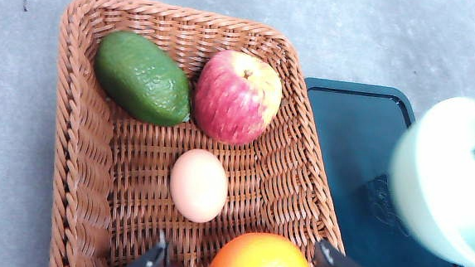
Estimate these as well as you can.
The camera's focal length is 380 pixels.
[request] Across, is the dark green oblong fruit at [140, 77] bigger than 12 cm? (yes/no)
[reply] no
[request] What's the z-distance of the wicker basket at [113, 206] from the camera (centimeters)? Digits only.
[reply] 29
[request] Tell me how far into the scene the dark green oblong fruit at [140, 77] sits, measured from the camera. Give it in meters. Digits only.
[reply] 0.28
